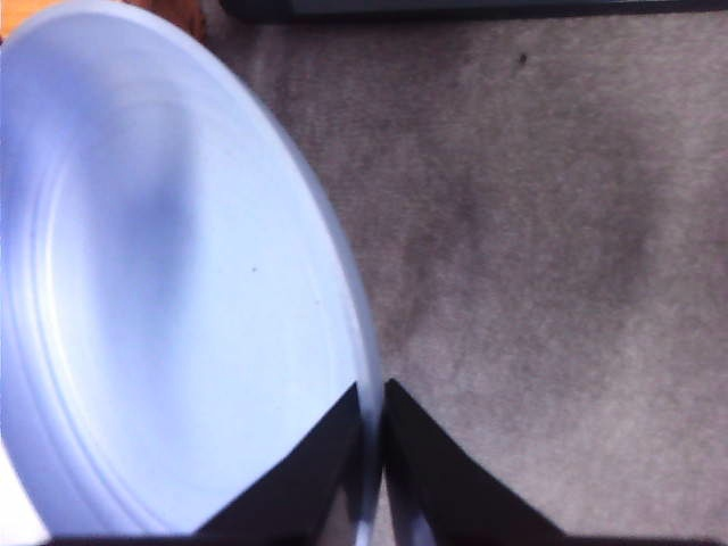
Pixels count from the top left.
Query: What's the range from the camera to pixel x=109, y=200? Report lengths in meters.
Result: 0.184 meters
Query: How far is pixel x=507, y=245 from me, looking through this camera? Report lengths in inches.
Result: 7.9 inches
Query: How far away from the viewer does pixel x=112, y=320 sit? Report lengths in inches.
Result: 7.9 inches
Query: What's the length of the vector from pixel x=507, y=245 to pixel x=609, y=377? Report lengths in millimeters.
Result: 59 millimeters
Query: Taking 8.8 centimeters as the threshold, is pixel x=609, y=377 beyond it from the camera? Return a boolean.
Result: true
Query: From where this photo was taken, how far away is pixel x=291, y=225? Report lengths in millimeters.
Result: 132 millimeters
